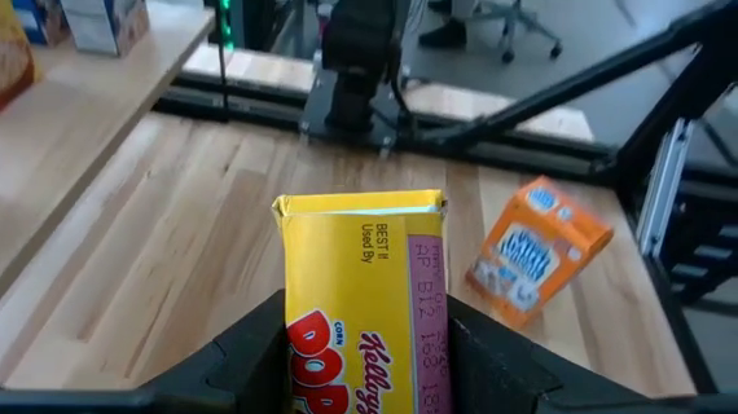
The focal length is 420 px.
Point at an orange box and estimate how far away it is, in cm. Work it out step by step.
Position in the image: (549, 234)
Edge pixels: (500, 218), (566, 284)
Size in the image = sqrt((566 - 500)^2 + (284 - 218)^2) = 93 px
Real size: about 7.5 cm
Depth = focal length * real size / size in the image = 420 * 7.5 / 93 = 33.9 cm
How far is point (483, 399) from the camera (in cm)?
7.3
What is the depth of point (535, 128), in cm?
62.2
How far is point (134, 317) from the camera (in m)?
0.37
